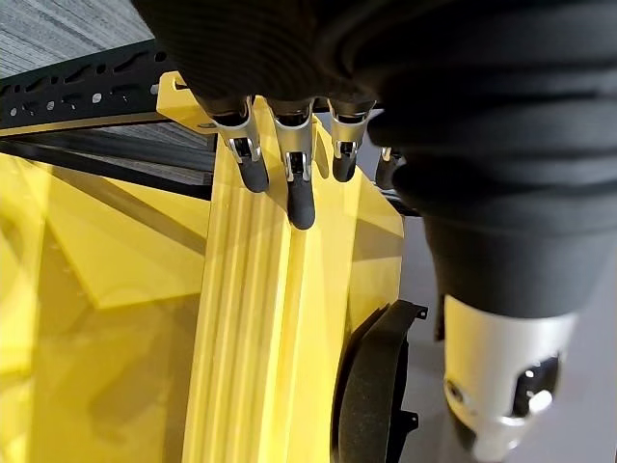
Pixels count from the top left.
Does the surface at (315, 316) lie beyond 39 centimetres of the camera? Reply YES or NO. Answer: NO
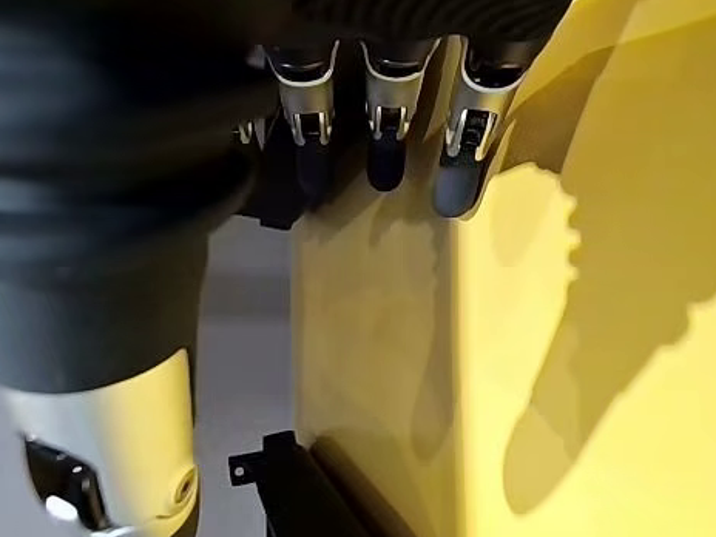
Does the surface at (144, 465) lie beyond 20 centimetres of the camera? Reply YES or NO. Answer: NO
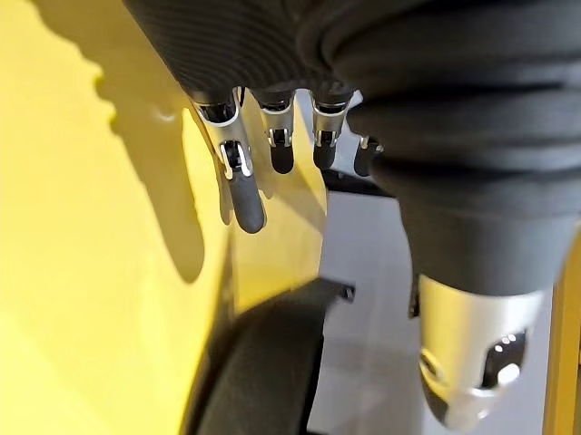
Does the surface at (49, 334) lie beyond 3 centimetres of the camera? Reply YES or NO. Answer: YES
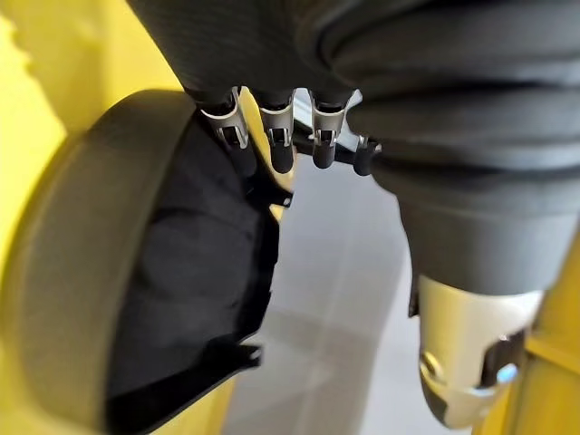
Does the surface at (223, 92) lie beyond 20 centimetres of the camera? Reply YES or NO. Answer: NO
